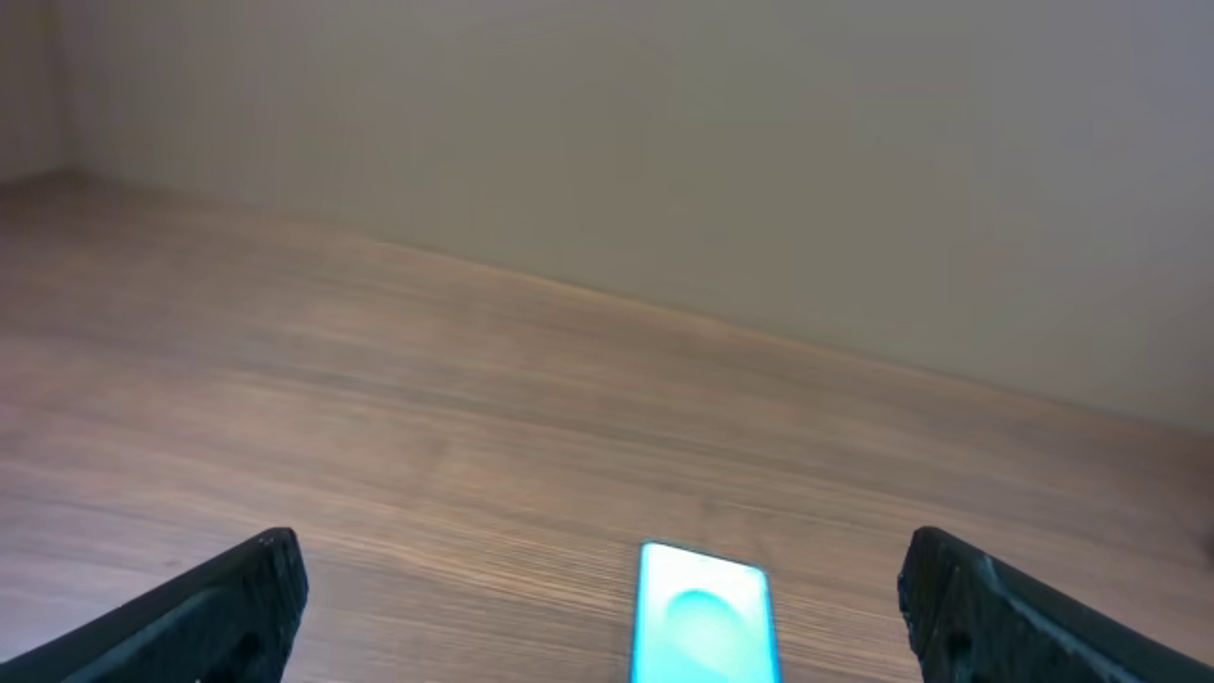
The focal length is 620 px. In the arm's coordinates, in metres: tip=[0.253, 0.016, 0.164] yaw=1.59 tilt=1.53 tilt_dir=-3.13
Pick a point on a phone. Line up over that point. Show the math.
Phone: at (706, 619)
Where the gripper would land: below the image
Gap right in the image ≈ 0.094 m
Gap up in the image ≈ 0.136 m
Image right, in the arm's axes = (cos(yaw), sin(yaw)) = (cos(1.59), sin(1.59)) = (-0.019, 1.000)
Image up, in the arm's axes = (-sin(yaw), cos(yaw)) = (-1.000, -0.019)
Move = gap right × image right + gap up × image up = 0.094 × (-0.019, 1.000) + 0.136 × (-1.000, -0.019) = (-0.138, 0.091) m
New position = tip + move = (0.253, 0.016) + (-0.138, 0.091) = (0.115, 0.107) m
Distance to move = √((-0.138)² + 0.091²) = 0.165 m
Lined up before moving (within 0.02 m)? 0.165 ≥ 0.02, so no
